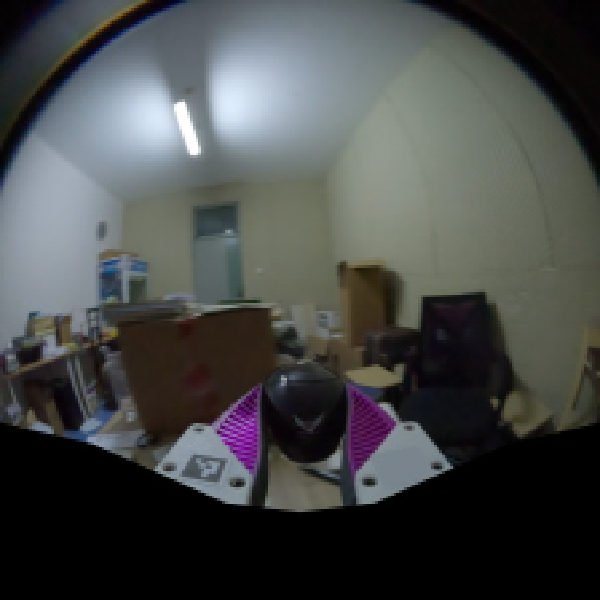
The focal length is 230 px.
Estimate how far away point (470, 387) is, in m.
0.99
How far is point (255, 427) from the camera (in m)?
0.10
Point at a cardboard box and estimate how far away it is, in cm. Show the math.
Pixel: (362, 290)
Opposite edges: (341, 302), (384, 302)
Apparent span = 384 - 341 = 43 px
True span ≈ 43.0 cm
Distance from the camera = focal length · true span / apparent span = 230 · 43.0 / 43 = 230.0 cm
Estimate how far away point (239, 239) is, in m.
3.85
